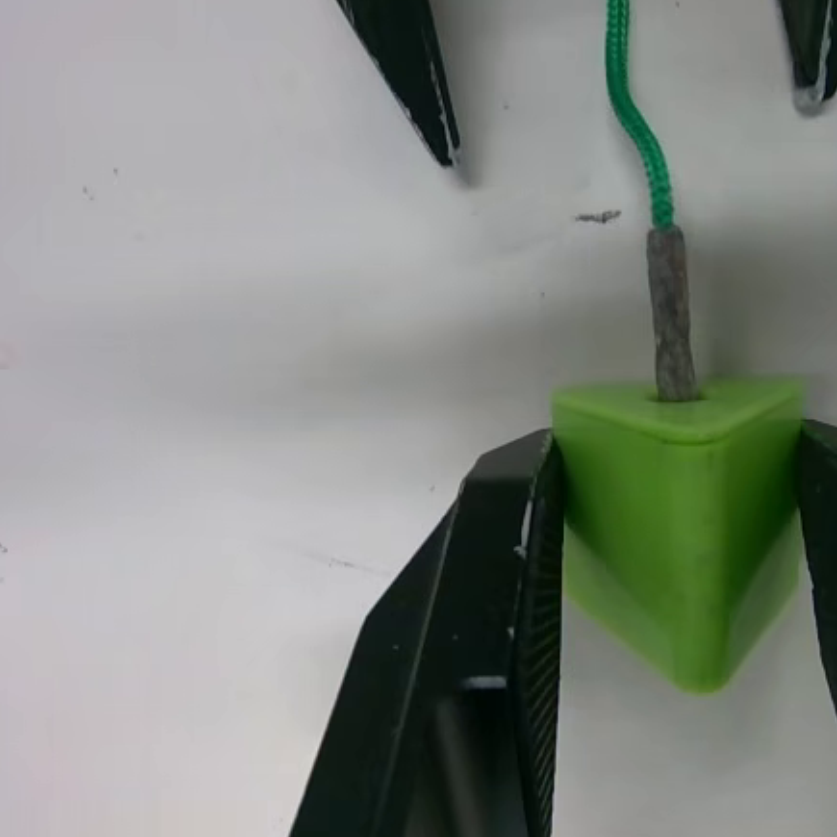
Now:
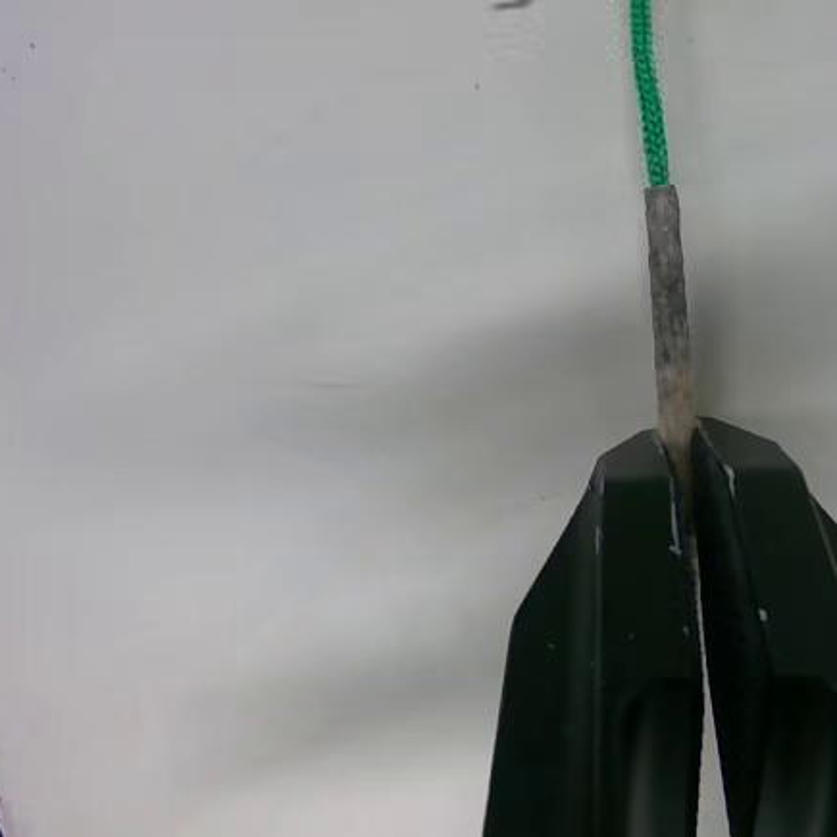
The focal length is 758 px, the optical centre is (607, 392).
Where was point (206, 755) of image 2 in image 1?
out of view
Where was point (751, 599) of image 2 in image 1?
on the gripper
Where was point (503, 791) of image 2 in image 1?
on the gripper
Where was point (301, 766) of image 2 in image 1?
out of view
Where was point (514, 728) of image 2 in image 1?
on the gripper
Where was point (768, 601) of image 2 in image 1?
on the gripper
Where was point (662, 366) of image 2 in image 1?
moved
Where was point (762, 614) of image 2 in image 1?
on the gripper
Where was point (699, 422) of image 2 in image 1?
on the gripper
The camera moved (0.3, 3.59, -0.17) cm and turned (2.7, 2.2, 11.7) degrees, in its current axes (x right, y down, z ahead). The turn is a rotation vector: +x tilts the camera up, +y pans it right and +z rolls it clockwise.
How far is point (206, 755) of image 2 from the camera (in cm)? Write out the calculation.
Same point in image 1: out of view, so can't triangulate
Depth ≈ 10.1 cm
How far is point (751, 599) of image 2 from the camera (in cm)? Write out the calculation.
Same point in image 1: it moves with the camera, so can't triangulate
Depth ≈ 6.4 cm
